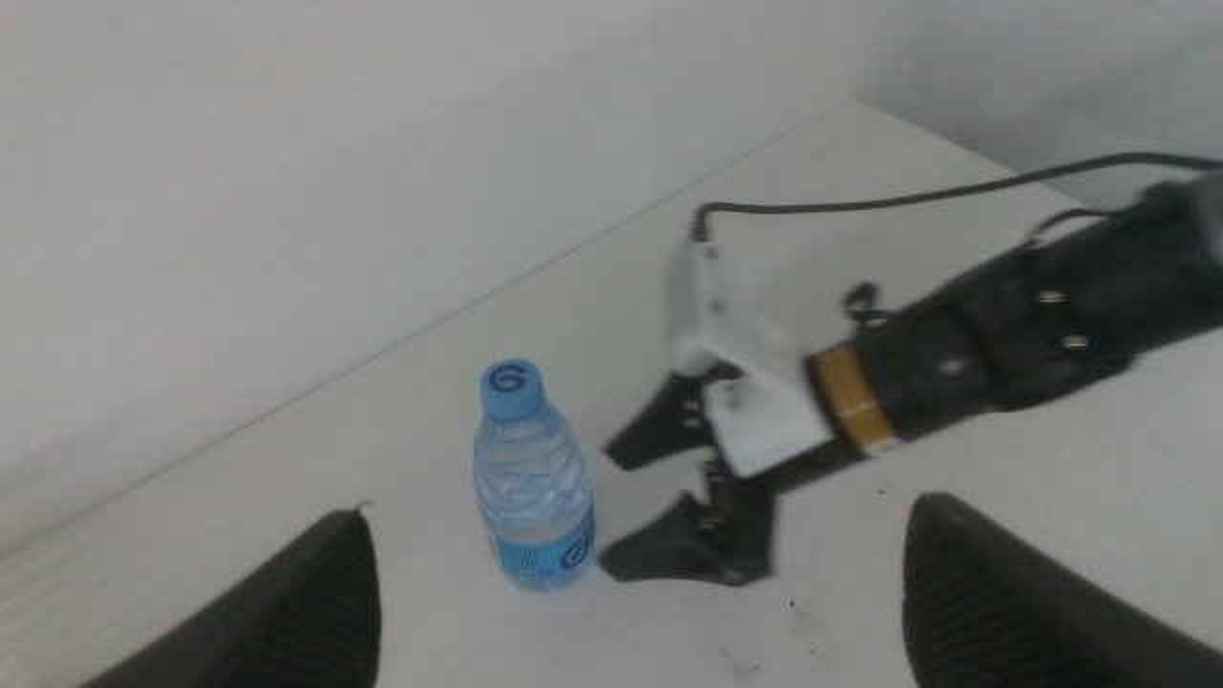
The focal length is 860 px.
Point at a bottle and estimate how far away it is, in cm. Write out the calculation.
Location: (532, 484)
Opposite edges: (473, 485), (586, 462)
Apparent size = sqrt((586 - 473)**2 + (485 - 462)**2) = 115 px
Physical size ~ 6.4 cm
Depth = focal length * physical size / apparent size = 860 * 6.4 / 115 = 47.9 cm
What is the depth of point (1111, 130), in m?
0.867
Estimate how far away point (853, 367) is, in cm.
39.1
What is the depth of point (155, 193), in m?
0.519
